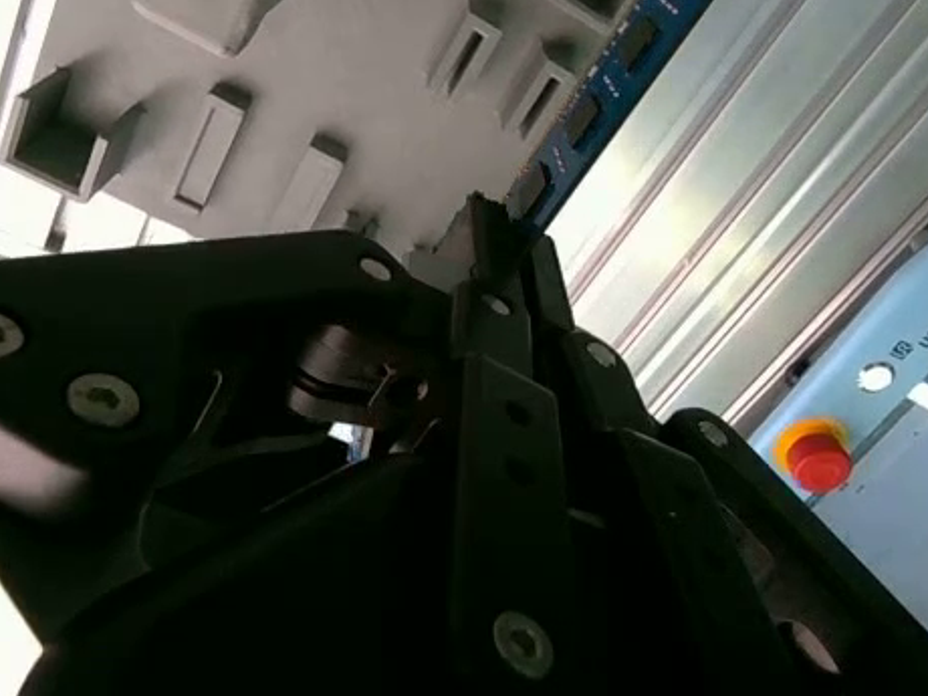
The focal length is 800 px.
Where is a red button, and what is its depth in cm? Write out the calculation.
Position in the image: (820, 465)
Opposite edges: (805, 435), (832, 490)
Size in pixels = sqrt((832 - 805)**2 + (490 - 435)**2) = 61 px
Real size ~ 3.0 cm
Distance = focal length * real size / size in pixels = 800 * 3.0 / 61 = 39.3 cm
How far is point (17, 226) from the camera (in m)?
0.390
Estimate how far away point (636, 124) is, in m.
0.357
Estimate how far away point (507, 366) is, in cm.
11.3
